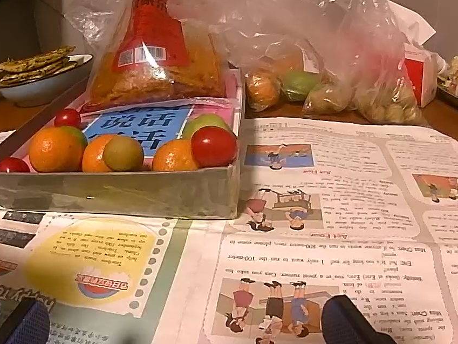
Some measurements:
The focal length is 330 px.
If tape were laid horizontally from the left edge of the picture, which would it reach only using more tape, the orange at pixel x=54, y=148 or the small red tomato at pixel x=213, y=146?
the small red tomato
Which way, right or left in the image, would the small red tomato at pixel x=213, y=146 be shoved if the orange at pixel x=54, y=148 were pushed straight into it?
right
